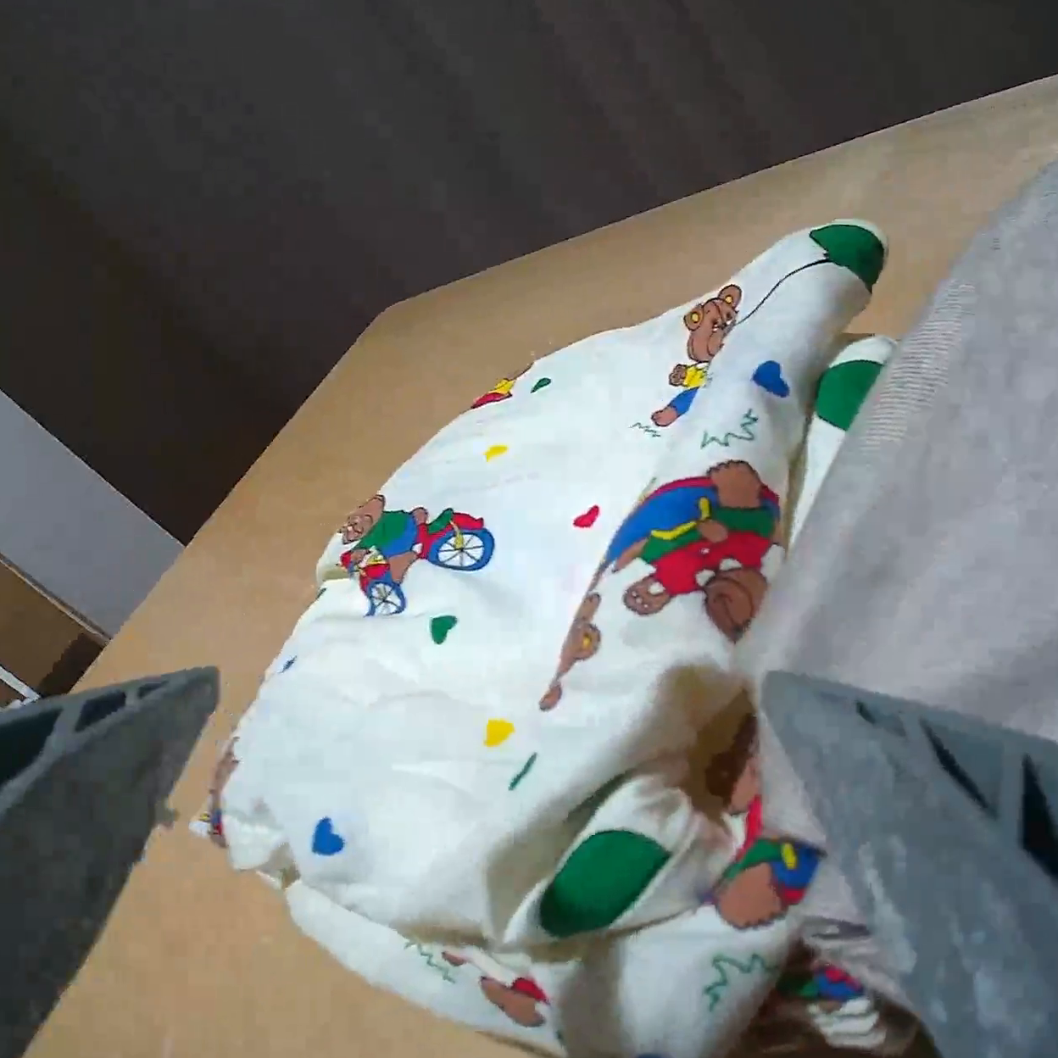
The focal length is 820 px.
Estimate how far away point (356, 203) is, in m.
1.434
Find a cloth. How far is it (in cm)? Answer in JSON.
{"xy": [579, 767], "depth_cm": 14.1}
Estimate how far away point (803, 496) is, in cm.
17.4
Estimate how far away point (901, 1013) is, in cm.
11.9
